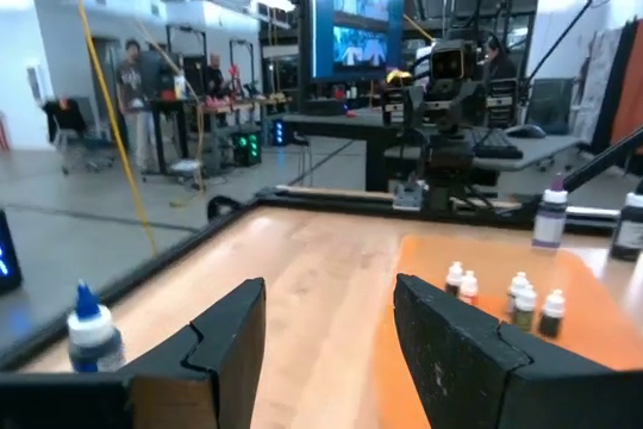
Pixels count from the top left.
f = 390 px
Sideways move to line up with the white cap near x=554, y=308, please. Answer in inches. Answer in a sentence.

To line the gripper up with the white cap near x=554, y=308, it needs to move 9.8 inches right.

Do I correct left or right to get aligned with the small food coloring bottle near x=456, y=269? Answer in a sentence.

Relative to my fingers, the small food coloring bottle near x=456, y=269 is on my right.

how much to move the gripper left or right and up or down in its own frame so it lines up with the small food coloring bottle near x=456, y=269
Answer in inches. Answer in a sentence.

The alignment correction needed for the small food coloring bottle near x=456, y=269 in the tool frame is 7.0 inches right and 5.9 inches down.

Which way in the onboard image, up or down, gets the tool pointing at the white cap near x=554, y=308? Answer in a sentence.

To point straight at the white cap near x=554, y=308, the robot's hand shifts in its camera picture down.

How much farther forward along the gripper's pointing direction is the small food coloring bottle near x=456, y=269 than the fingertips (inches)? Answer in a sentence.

Along the gripper's pointing direction, the small food coloring bottle near x=456, y=269 lies ahead of the fingertips by 11.7 inches.

